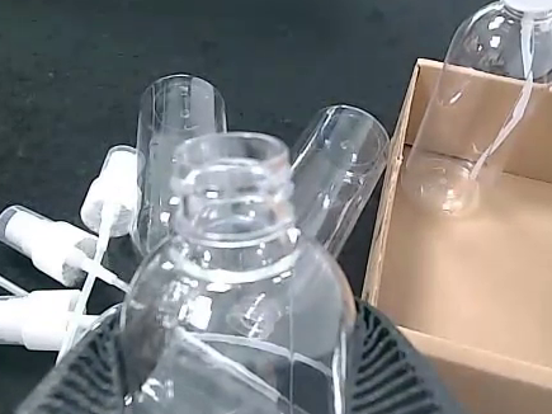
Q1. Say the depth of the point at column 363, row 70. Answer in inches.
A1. 15.1 in

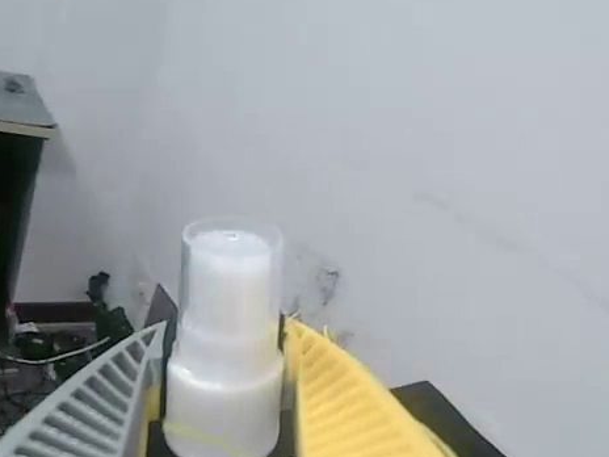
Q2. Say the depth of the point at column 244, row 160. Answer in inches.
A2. 43.6 in

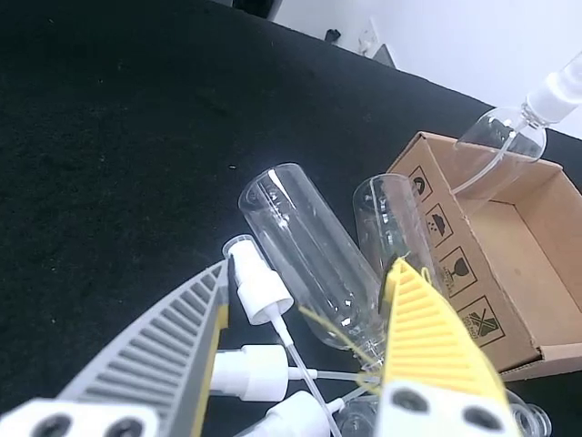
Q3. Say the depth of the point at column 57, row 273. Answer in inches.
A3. 7.0 in

